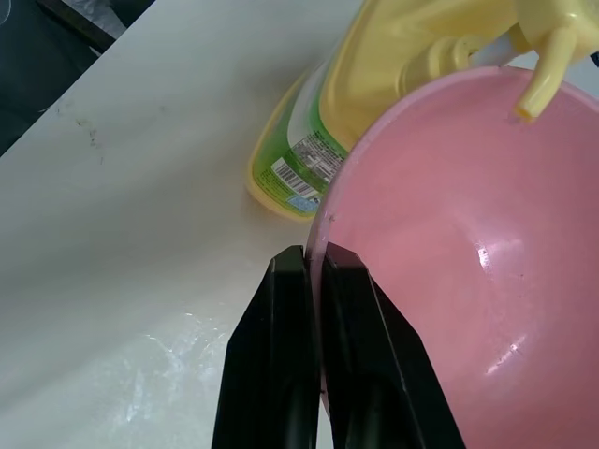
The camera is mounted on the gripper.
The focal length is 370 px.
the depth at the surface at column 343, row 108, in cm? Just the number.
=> 15.2
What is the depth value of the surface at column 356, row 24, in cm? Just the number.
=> 16.6
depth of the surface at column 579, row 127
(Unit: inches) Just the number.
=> 4.4
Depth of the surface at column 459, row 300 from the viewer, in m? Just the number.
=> 0.146
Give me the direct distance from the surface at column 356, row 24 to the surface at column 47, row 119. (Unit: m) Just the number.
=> 0.197
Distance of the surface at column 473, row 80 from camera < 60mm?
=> nope
